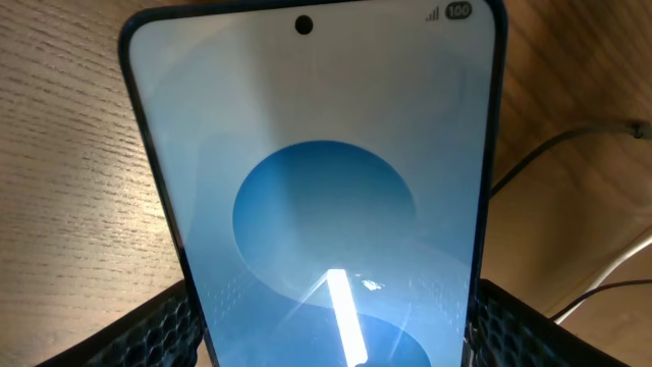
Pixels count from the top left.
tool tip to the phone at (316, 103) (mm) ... 57
